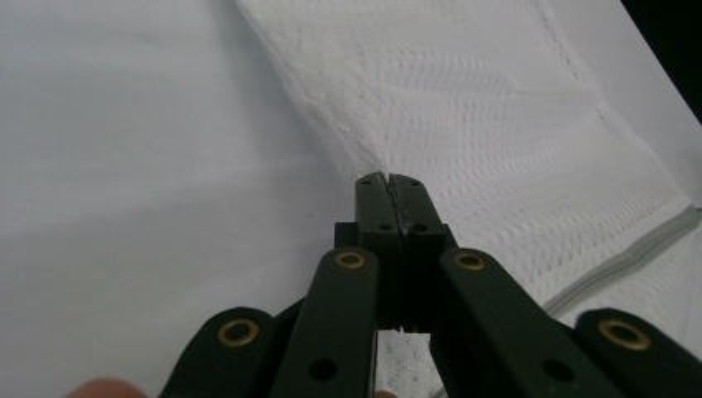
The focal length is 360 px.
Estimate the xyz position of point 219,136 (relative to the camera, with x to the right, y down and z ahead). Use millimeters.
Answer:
(-55, -26, 151)

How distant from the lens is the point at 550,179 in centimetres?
24.7

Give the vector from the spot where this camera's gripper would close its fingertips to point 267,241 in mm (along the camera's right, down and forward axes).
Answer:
(-44, 11, 32)

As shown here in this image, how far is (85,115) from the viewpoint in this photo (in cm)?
12.9

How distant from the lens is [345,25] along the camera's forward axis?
0.669ft

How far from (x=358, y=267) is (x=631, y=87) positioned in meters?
0.470

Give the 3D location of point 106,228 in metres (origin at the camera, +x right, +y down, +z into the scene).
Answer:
(-0.082, 0.010, 0.121)

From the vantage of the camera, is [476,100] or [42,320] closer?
[42,320]

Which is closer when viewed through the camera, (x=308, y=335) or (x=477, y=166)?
(x=308, y=335)

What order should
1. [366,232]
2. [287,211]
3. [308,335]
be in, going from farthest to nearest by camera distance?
1. [287,211]
2. [366,232]
3. [308,335]

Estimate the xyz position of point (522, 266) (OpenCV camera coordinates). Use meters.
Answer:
(0.098, 0.039, 0.203)

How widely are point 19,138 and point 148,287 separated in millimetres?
65

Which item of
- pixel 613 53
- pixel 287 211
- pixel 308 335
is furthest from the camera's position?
pixel 613 53

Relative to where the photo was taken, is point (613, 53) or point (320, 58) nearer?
point (320, 58)

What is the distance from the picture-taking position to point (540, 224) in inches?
8.73

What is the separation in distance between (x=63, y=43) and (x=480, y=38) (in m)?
0.253

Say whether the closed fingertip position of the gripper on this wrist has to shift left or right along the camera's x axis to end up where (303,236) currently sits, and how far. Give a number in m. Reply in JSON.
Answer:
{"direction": "left", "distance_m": 0.030}

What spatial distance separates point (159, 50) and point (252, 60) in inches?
1.56

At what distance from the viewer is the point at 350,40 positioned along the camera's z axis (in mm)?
201

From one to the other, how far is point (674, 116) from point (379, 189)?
50.3 centimetres

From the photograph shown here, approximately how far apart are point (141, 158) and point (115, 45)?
51 mm

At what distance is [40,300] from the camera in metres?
0.106

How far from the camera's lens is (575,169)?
0.875 feet

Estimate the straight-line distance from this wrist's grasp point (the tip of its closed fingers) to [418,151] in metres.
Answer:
0.095

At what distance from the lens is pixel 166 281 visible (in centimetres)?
12.3

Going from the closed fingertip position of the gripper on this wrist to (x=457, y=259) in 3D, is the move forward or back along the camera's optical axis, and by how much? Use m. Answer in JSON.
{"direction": "back", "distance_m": 0.038}

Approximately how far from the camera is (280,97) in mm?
171
